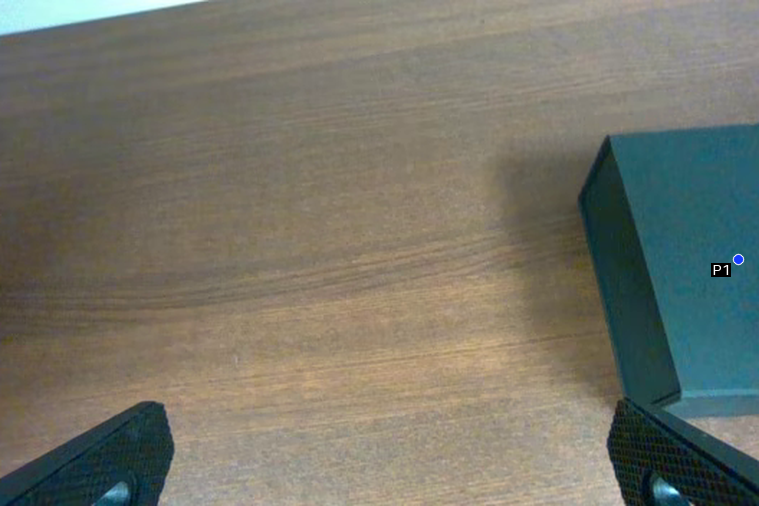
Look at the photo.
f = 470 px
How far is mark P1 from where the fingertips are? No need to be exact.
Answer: 275 mm.
